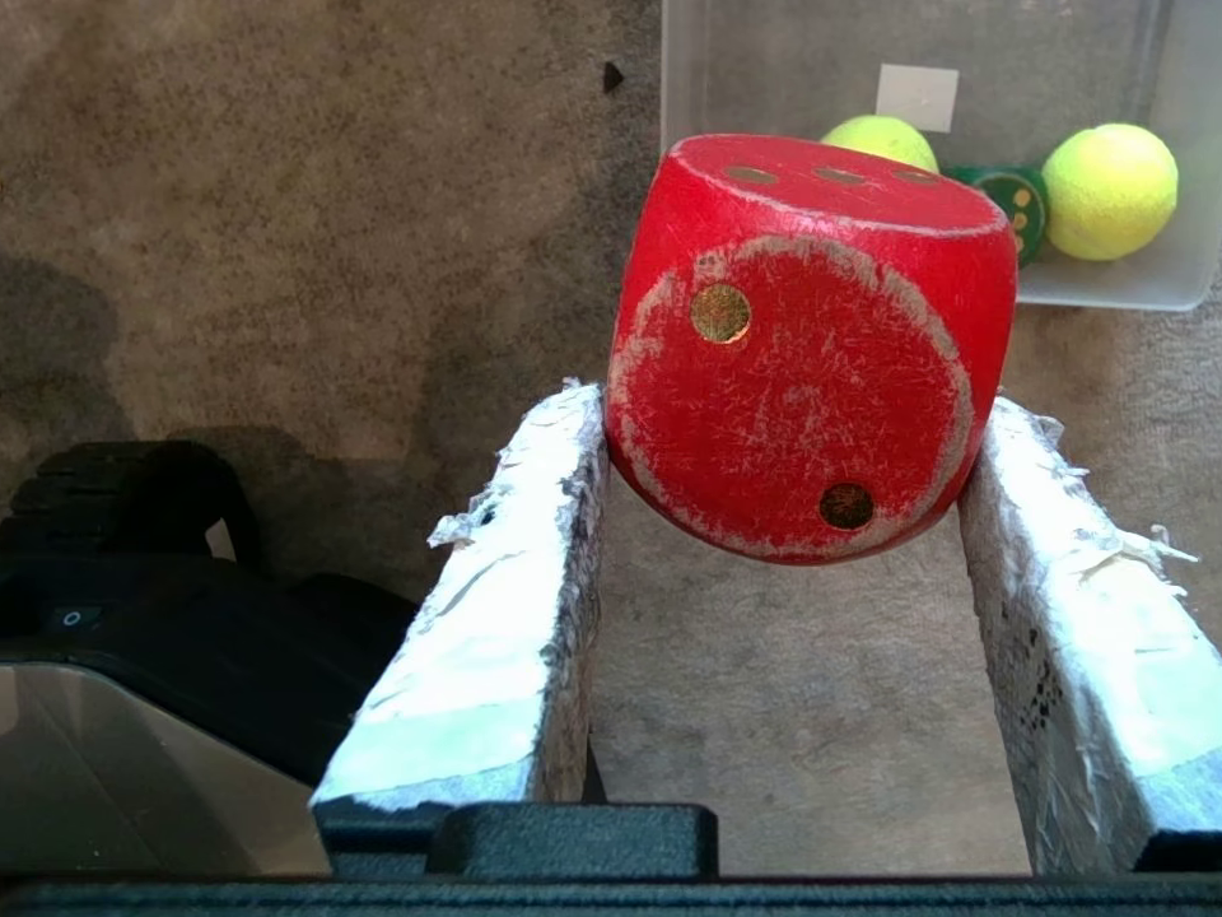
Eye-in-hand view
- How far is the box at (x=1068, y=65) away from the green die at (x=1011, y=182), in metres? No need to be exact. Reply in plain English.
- The direct distance between the box at (x=1068, y=65) and the green die at (x=1011, y=182) works out to 0.09 m.
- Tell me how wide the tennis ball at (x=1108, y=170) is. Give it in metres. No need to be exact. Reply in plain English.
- The tennis ball at (x=1108, y=170) measures 0.06 m across.
